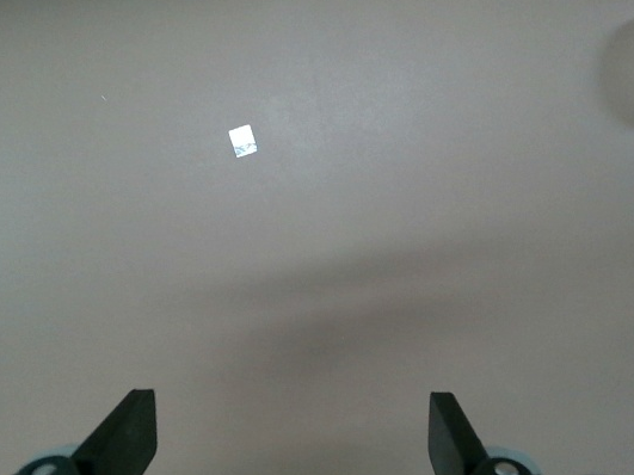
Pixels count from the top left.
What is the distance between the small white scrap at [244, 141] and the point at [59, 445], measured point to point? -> About 42.0 cm apart.
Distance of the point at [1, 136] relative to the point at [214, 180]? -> Best guess: 24.3 cm.
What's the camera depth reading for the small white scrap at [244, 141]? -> Around 50.6 cm.
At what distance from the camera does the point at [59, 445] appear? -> Approximately 55.3 cm.
